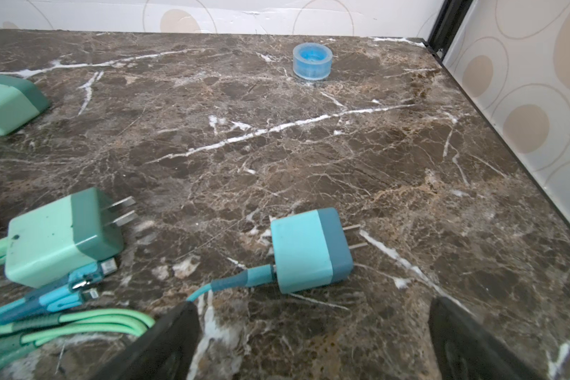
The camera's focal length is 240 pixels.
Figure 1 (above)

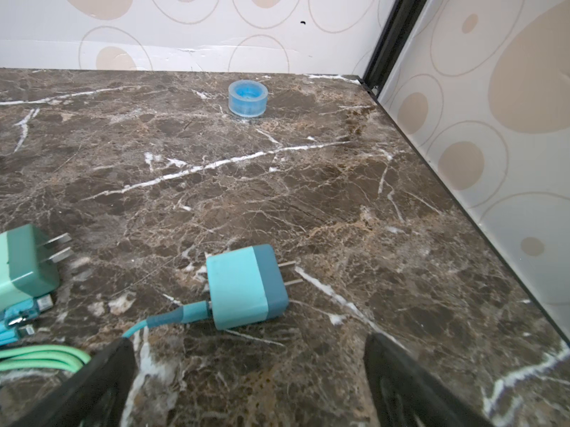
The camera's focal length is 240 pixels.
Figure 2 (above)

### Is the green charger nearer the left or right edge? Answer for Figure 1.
left

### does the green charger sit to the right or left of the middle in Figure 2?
left

